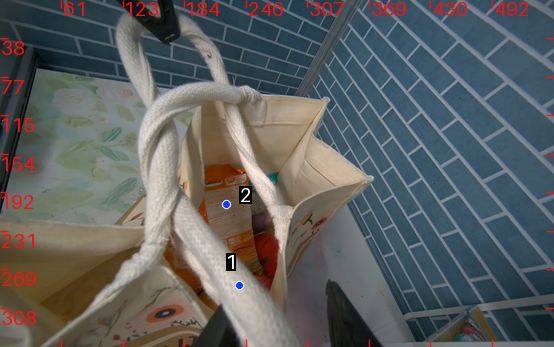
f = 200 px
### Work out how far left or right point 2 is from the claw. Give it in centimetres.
left 6.7 cm

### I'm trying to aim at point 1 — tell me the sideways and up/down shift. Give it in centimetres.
left 1.5 cm; up 2.1 cm

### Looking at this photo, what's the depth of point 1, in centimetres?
7.4 cm

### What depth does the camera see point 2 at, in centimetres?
24.6 cm

